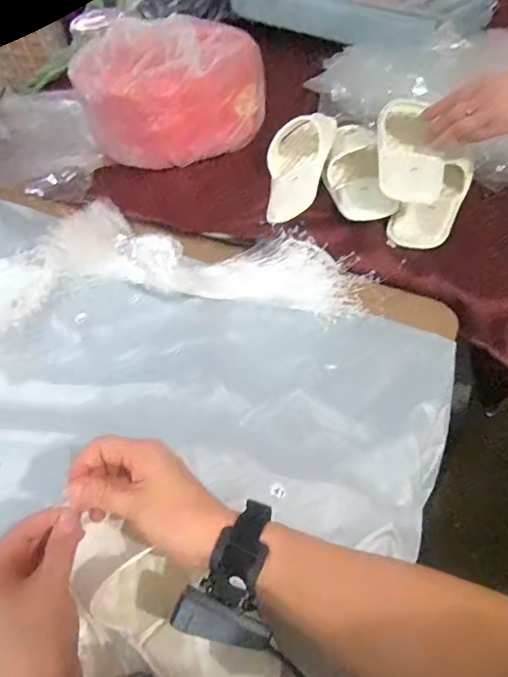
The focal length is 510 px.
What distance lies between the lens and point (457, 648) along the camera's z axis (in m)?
0.316

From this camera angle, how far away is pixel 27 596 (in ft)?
1.064

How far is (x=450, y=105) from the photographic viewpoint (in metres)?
0.638

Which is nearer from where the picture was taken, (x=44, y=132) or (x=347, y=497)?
(x=347, y=497)

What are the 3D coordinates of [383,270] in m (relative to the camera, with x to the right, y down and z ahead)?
(0.163, -0.086, 0.641)

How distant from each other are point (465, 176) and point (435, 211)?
3.00 inches

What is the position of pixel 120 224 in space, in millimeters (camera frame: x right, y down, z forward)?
(-191, -163, 735)

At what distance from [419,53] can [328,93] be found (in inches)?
8.24

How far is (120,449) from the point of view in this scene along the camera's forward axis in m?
0.384

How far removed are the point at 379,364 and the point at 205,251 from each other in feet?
0.961

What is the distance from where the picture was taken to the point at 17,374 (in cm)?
58.0

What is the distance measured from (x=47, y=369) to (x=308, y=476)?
322 mm

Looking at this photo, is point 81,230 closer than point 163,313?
No

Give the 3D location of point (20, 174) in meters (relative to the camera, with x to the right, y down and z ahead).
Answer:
(-0.391, -0.275, 0.861)

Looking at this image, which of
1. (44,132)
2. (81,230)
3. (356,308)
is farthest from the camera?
(44,132)

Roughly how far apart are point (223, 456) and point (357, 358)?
18.2 cm

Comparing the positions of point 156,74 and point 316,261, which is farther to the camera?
point 156,74

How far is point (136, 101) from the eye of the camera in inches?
28.48

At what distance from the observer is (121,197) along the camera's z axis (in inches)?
32.83

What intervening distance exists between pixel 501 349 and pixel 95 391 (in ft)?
1.559

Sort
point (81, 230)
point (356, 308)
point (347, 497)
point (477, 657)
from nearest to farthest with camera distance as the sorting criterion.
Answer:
1. point (477, 657)
2. point (347, 497)
3. point (356, 308)
4. point (81, 230)

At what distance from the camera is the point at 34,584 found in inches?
13.05

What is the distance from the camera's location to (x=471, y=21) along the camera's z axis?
1032mm
